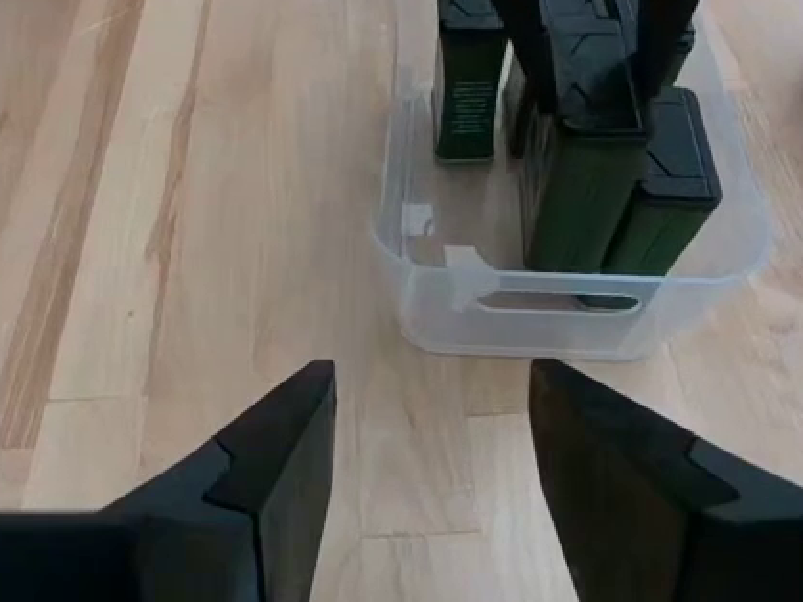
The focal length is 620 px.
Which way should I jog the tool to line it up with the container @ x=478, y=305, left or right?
right

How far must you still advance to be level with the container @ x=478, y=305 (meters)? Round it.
0.13m

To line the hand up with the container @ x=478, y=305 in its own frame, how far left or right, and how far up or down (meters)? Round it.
0.03m to the right / 0.04m down

